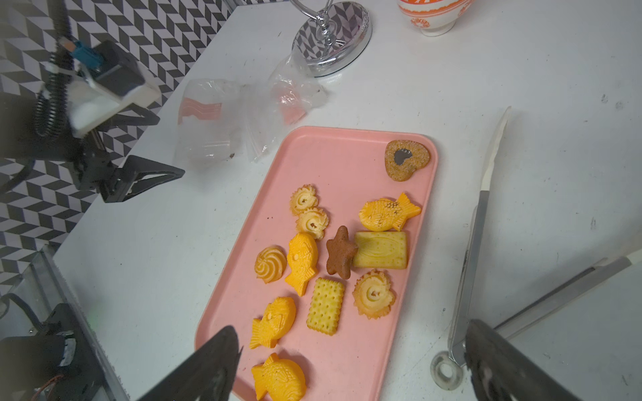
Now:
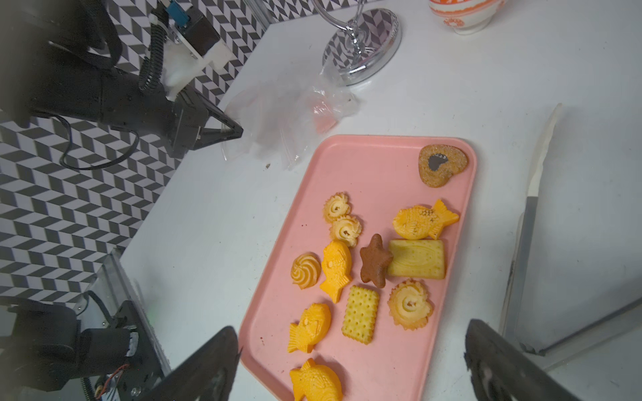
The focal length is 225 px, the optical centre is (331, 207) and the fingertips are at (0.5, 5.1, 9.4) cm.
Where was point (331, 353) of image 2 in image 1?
[296, 346]
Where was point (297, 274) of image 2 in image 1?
[261, 268]
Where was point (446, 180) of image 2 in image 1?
[410, 174]
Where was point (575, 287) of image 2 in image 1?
[518, 273]
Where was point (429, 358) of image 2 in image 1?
[391, 345]
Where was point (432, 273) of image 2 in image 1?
[395, 263]
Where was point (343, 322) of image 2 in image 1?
[308, 315]
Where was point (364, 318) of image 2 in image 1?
[329, 309]
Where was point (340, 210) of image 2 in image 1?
[307, 203]
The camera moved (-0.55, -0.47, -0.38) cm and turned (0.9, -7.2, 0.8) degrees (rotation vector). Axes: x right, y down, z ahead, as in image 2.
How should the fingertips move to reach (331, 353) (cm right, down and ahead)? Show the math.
Same point in image 1: (296, 346)
Lens distortion: small
With the camera's turn undone = (296, 346) rotated by (-0.9, 7.2, -0.8) degrees = (326, 350)
Disparity in x = 326 − 331 = -5 px, too small to triangulate
Depth by eye ≈ 22.9 cm
Right of the camera ≈ 0.0 cm
Down from the camera ≈ 13.9 cm
From the fingertips = (right, down, depth) − fingertips = (0.0, 13.9, 22.9) − (0.5, 5.1, 9.4) = (-0.5, 8.8, 13.5) cm
Between the fingers? no
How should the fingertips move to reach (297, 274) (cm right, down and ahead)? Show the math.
Same point in image 1: (261, 268)
Lens distortion: small
With the camera's turn undone = (261, 268) rotated by (-0.9, 7.2, -0.8) degrees = (292, 271)
Disparity in x = 292 − 297 = -5 px, too small to triangulate
Depth by eye ≈ 27.3 cm
Right of the camera ≈ -4.1 cm
Down from the camera ≈ 7.7 cm
From the fingertips = (right, down, depth) − fingertips = (-4.1, 7.7, 27.3) − (0.5, 5.1, 9.4) = (-4.6, 2.6, 17.9) cm
Between the fingers? no
